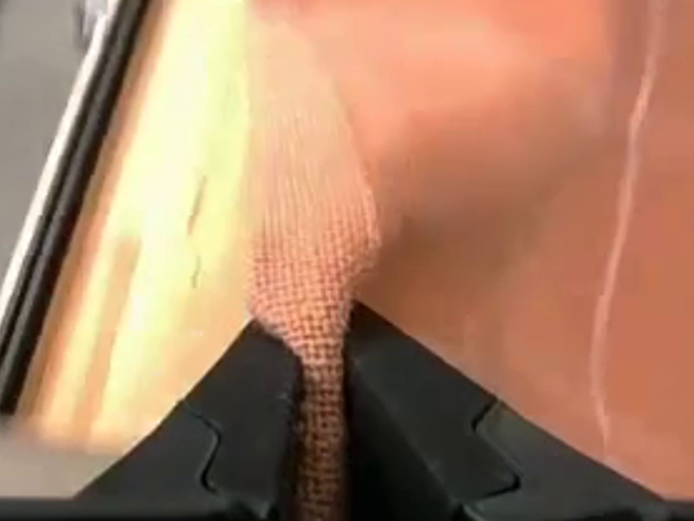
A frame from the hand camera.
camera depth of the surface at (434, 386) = 3.1in
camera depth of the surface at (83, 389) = 20.3in
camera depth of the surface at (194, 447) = 2.6in
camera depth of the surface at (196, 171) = 22.6in
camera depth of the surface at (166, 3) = 25.7in
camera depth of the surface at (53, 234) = 22.4in
